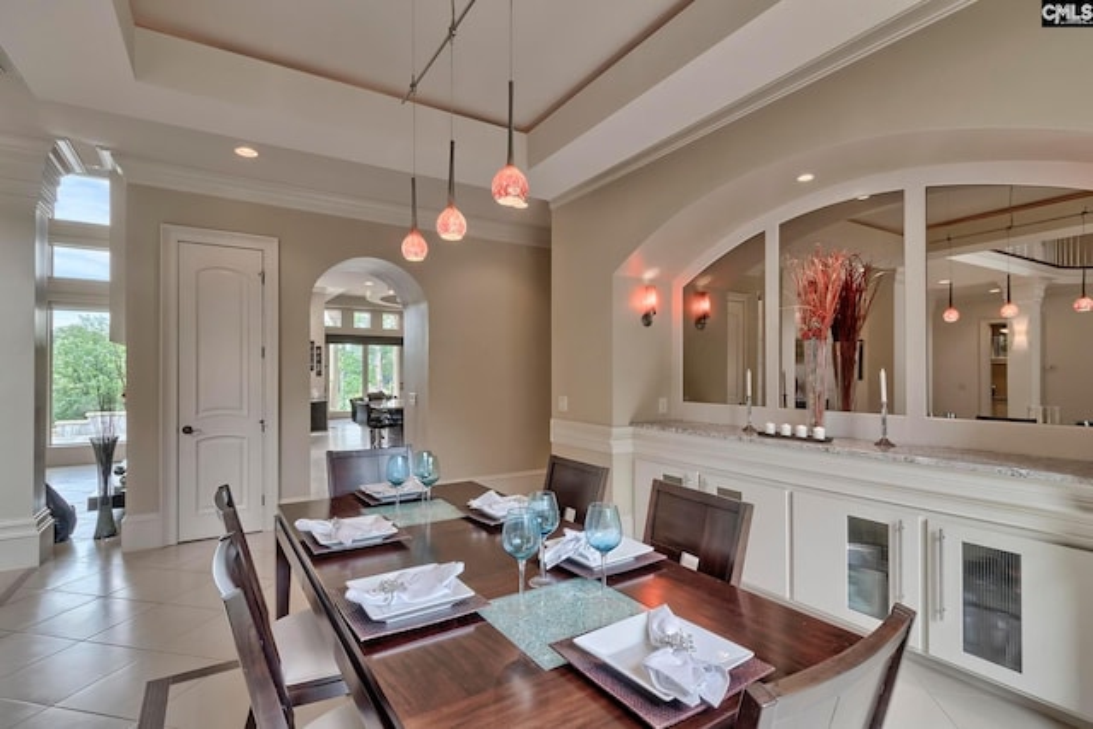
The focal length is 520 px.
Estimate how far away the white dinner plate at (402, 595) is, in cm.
129.2
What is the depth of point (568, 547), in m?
1.651
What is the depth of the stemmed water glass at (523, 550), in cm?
136.7
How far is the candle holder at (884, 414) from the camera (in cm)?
264.3
